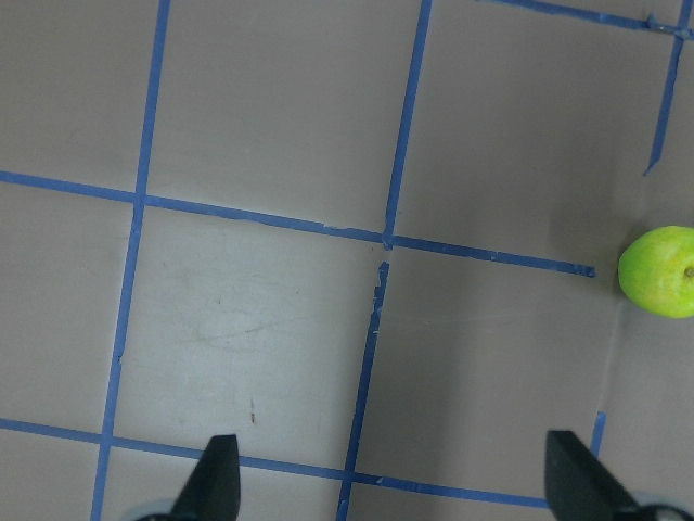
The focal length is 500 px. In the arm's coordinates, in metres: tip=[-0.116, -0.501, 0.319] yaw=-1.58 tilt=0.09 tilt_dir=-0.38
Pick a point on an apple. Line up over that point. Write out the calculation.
Apple: pixel (656, 266)
Going straight down, the gripper lands at: (355, 311)
Offset right in the picture: about 0.259 m
Offset up in the picture: about 0.041 m
Picture right, in the arm's axes = (cos(yaw), sin(yaw)) = (cos(-1.58), sin(-1.58)) = (-0.009, -1.000)
Picture up, in the arm's axes = (-sin(yaw), cos(yaw)) = (1.000, -0.009)
Move = offset right * picture right + offset up * picture up = 0.259 * (-0.009, -1.000) + 0.041 * (1.000, -0.009) = (0.039, -0.259) m
Target = tip + move = (-0.116, -0.501) + (0.039, -0.259) = (-0.077, -0.760) m
Distance to move = sqrt(0.039^2 + (-0.259)^2) = 0.262 m
Lined up before the move (within 0.02 m)? 0.262 >= 0.02, so no
